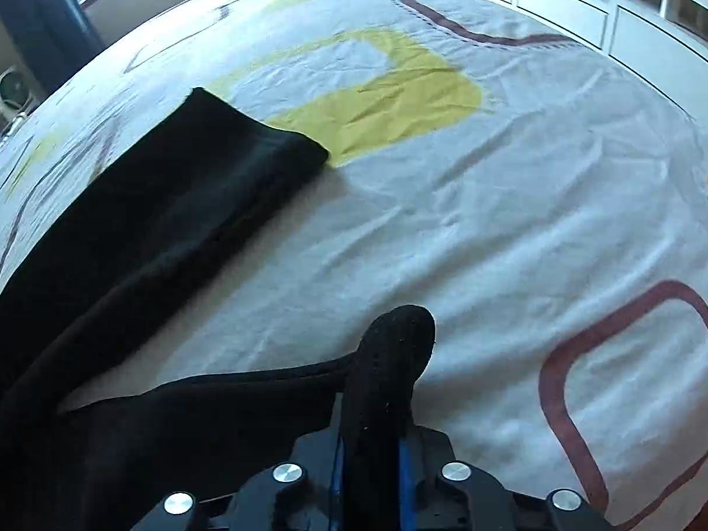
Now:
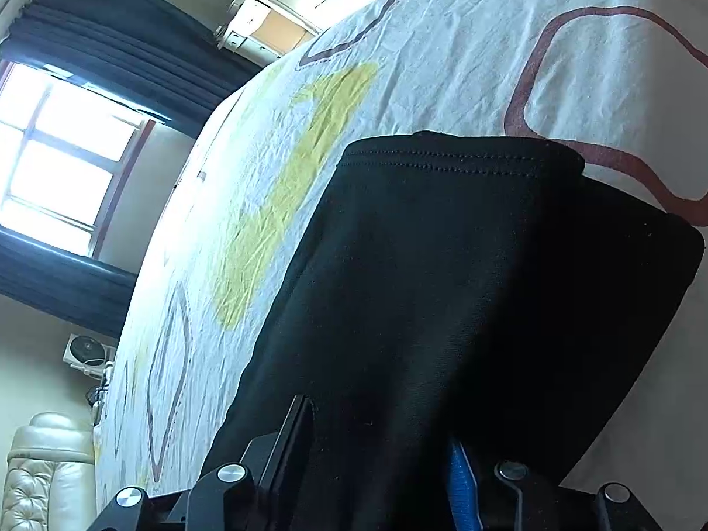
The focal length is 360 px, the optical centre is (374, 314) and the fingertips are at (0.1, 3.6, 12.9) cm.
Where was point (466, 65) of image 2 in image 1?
[572, 230]
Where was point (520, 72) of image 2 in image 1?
[606, 312]
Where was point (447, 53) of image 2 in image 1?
[564, 186]
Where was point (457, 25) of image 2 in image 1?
[594, 161]
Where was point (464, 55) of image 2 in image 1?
[579, 212]
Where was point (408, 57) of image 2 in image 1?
[522, 135]
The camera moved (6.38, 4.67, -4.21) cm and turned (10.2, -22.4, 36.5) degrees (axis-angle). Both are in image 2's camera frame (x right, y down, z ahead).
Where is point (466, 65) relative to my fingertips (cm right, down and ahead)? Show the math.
Match in image 1: (572, 230)
Lens distortion: large, but it mostly cancels out here
With the camera's turn undone = (572, 230) rotated by (-10.2, 22.4, -36.5) degrees = (677, 103)
Shift in x = 677 - 466 = 211 px
Pixels from centre = 677 - 374 = 303 px
Depth = (focal length * move right - pixels from centre * move ahead) / shift = (360 * 6.38 - 303 * (-4.21)) / 211 = (2296.8 - (-1275.63)) / 211 = 3572.43 / 211 = 16.9 cm
Right of the camera: about 5.5 cm
Down from the camera: about -14.7 cm
From the fingertips = (right, down, depth) - fingertips = (5.5, -14.7, 16.9) - (0.1, 3.6, 12.9) = (5.4, -18.3, 4.0) cm
Between the fingers? no
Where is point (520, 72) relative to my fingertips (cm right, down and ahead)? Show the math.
Match in image 1: (606, 312)
Lens distortion: large, but it mostly cancels out here
With the camera's turn undone = (606, 312) rotated by (-10.2, 22.4, -36.5) degrees = (812, 137)
Shift in x = 812 - 520 = 292 px
Pixels from centre = 812 - 374 = 438 px
Depth = (focal length * move right - pixels from centre * move ahead) / shift = (360 * 6.38 - 438 * (-4.21)) / 292 = (2296.8 - (-1843.98)) / 292 = 4140.78 / 292 = 14.2 cm
Right of the camera: about 7.5 cm
Down from the camera: about -12.4 cm
From the fingertips = (right, down, depth) - fingertips = (7.5, -12.4, 14.2) - (0.1, 3.6, 12.9) = (7.4, -16.0, 1.3) cm
Between the fingers? no
